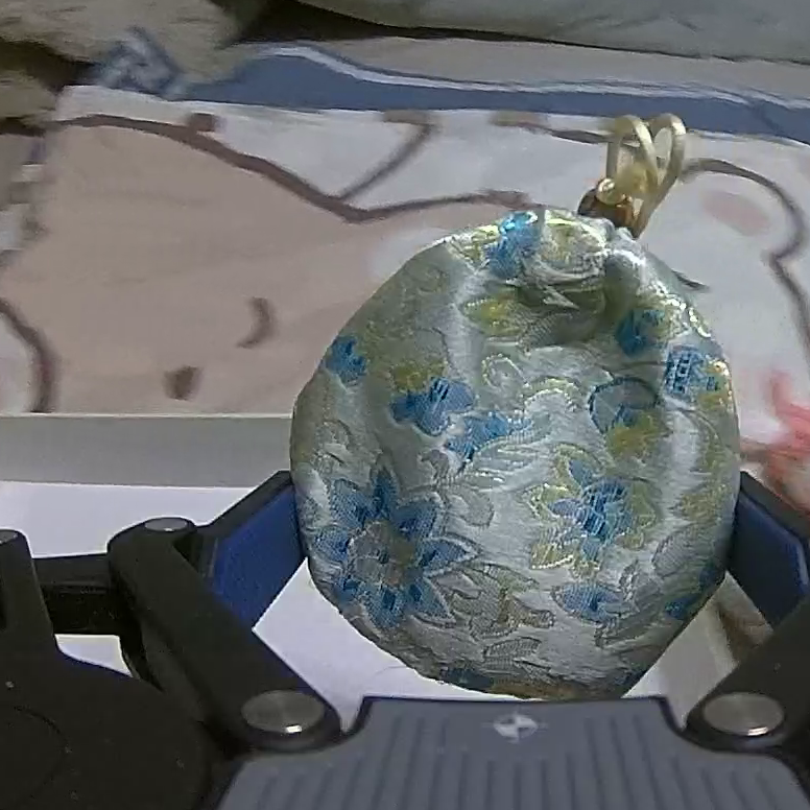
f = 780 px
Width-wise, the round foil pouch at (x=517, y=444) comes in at 8 centimeters.
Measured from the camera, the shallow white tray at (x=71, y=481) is 32 centimeters away.
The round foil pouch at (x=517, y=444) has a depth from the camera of 13 centimeters.
